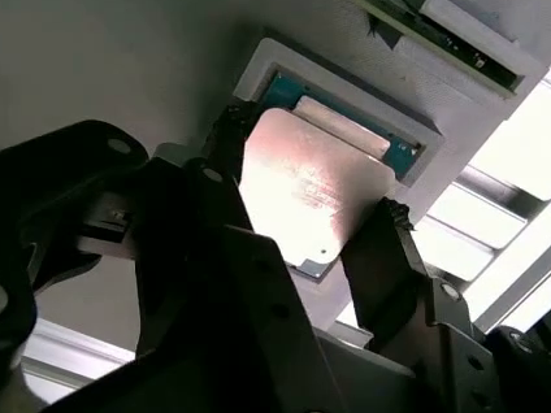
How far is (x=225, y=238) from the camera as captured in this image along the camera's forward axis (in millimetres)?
90

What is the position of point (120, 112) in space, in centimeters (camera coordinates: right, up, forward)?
(-4.5, 2.7, 15.0)

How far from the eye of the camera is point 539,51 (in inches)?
5.59

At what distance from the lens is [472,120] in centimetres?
15.2

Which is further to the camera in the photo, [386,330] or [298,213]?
[298,213]

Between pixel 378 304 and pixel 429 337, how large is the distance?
3.1 centimetres

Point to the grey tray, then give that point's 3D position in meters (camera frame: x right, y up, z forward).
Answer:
(90,25), at (-0.050, 0.048, 0.138)

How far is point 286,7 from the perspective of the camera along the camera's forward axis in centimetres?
13.5

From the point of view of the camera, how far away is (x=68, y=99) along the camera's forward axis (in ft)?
0.486

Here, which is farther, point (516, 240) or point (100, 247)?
point (516, 240)

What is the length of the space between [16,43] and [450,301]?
131 millimetres

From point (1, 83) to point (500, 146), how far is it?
0.497 ft

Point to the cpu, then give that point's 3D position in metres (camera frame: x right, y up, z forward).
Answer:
(303, 198), at (0.008, 0.002, 0.145)

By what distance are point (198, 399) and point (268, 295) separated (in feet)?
0.068

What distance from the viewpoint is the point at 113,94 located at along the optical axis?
5.80 inches

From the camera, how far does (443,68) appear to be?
0.128m

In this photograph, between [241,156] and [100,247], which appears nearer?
[100,247]

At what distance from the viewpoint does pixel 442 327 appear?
0.330ft

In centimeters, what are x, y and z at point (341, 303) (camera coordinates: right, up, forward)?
(2.4, -3.6, 19.0)
